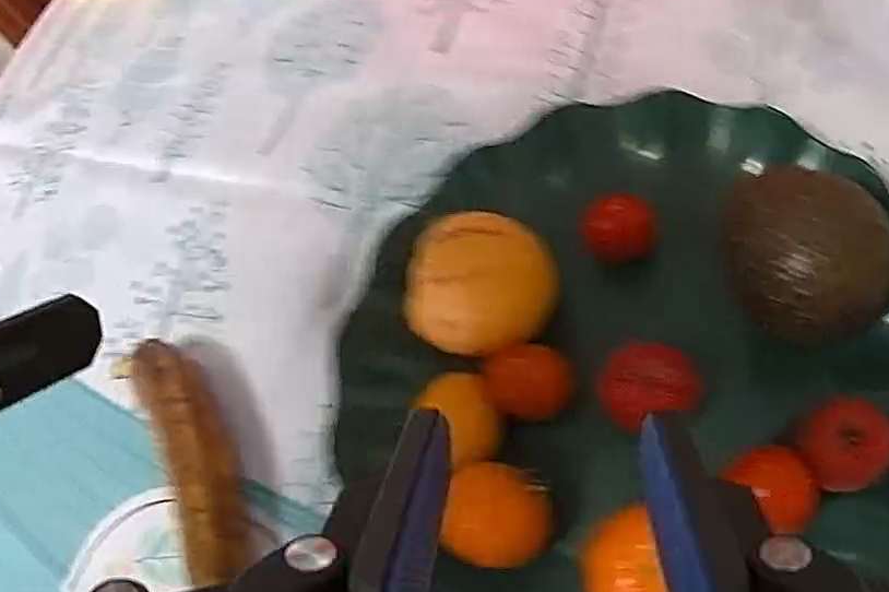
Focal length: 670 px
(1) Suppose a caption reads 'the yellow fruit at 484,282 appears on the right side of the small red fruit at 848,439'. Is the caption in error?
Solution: yes
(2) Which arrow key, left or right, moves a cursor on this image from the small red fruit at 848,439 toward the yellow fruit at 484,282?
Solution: left
